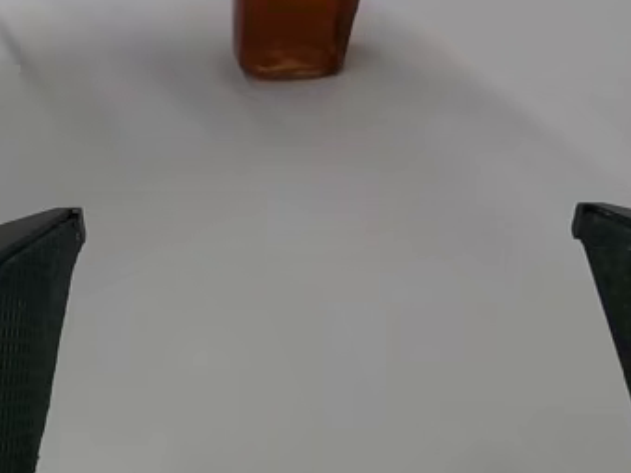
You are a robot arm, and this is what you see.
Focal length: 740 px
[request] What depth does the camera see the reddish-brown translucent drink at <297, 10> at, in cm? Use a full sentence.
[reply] The camera sees the reddish-brown translucent drink at <297, 10> at a depth of 32 centimeters.
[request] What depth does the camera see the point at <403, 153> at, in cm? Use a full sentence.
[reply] The camera sees the point at <403, 153> at a depth of 32 centimeters.
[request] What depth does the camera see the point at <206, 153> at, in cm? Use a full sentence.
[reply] The camera sees the point at <206, 153> at a depth of 31 centimeters.
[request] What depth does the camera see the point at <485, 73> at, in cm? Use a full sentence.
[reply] The camera sees the point at <485, 73> at a depth of 36 centimeters.
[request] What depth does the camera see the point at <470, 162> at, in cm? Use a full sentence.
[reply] The camera sees the point at <470, 162> at a depth of 32 centimeters.
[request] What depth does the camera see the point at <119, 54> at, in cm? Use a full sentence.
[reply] The camera sees the point at <119, 54> at a depth of 36 centimeters.
